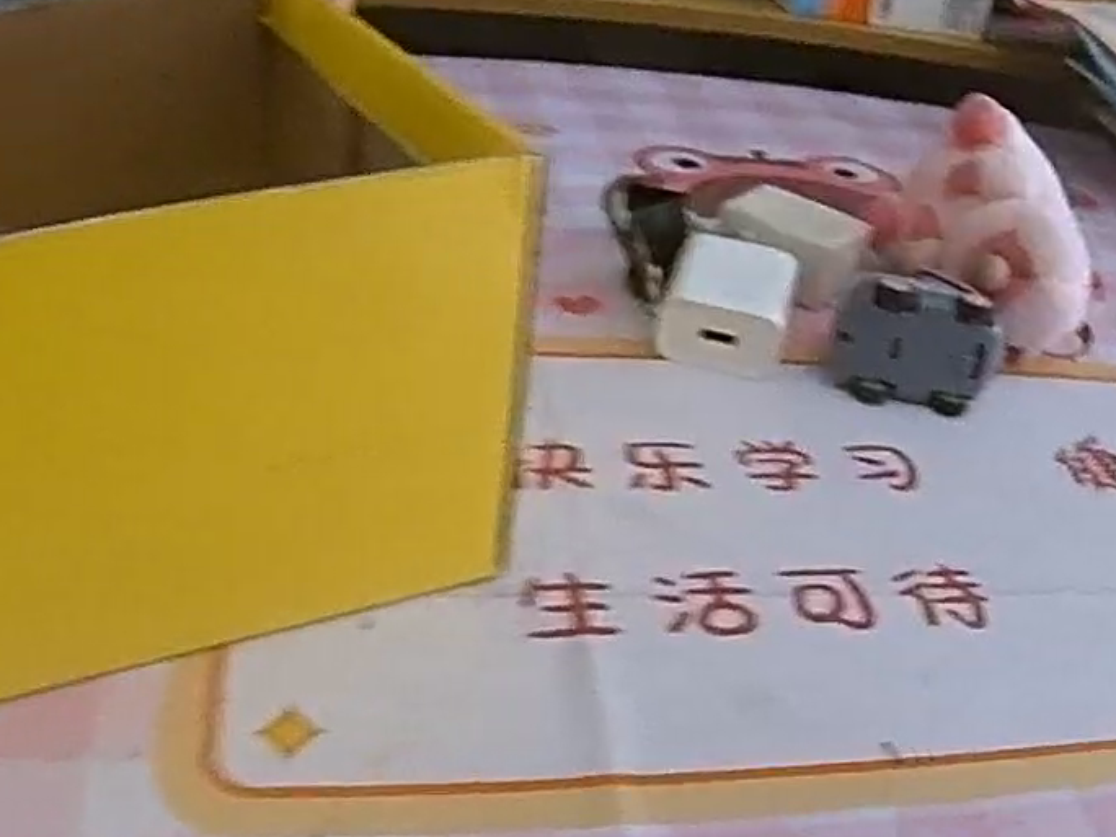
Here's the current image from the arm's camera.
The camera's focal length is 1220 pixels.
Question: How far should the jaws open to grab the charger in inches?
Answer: 1.7 in

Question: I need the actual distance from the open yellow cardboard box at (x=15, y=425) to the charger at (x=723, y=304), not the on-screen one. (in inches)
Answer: 10.2 in

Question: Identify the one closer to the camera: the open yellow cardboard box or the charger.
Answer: the open yellow cardboard box

